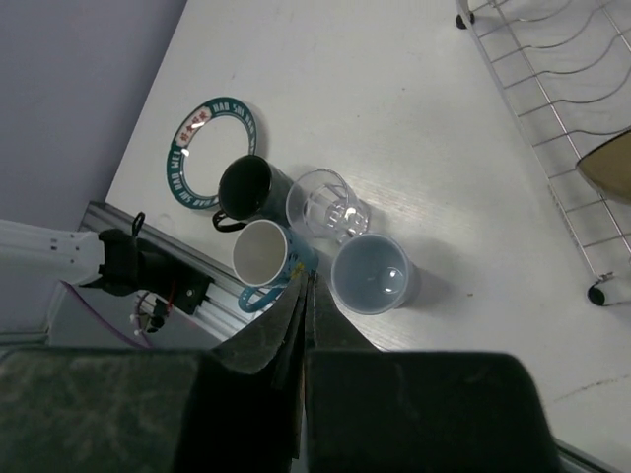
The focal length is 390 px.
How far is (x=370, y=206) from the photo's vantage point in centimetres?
52.3

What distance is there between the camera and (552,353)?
39.7 centimetres

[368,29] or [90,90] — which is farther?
[90,90]

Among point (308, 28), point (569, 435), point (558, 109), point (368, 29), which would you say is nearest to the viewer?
point (569, 435)

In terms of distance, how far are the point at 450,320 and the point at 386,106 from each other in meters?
0.299

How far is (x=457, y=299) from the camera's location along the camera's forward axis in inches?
17.69

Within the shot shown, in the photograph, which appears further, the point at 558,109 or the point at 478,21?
the point at 478,21

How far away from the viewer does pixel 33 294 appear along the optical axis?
783mm

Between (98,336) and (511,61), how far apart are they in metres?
0.812

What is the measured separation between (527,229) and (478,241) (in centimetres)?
5.4

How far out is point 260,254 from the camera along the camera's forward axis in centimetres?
49.7

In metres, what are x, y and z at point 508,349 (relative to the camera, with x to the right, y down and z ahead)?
(0.200, 0.124, 0.416)

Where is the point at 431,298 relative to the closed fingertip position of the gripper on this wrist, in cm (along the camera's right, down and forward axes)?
(13.4, 5.7, 31.4)

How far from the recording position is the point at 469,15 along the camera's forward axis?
0.499m

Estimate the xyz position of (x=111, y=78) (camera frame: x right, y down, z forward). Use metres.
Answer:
(-0.428, -0.317, 0.776)

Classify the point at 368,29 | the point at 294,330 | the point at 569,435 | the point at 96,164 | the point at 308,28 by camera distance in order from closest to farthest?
the point at 294,330
the point at 569,435
the point at 368,29
the point at 308,28
the point at 96,164

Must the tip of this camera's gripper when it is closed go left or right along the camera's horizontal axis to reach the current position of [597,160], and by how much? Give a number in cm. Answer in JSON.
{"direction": "right", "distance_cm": 22.9}

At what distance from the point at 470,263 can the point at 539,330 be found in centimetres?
9.9

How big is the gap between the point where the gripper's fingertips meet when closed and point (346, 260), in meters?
0.283

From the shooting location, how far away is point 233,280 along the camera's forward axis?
602mm

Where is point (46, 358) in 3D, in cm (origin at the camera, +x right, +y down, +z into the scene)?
(-2.4, 1.1, 3.3)

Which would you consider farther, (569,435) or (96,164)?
(96,164)

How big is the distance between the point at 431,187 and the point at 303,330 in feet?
1.412

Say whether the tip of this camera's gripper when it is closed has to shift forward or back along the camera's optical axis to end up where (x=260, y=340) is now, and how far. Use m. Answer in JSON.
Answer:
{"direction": "back", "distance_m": 0.067}

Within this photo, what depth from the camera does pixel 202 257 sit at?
64.4cm

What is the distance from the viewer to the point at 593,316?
1.269ft

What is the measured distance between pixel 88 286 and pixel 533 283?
567 millimetres
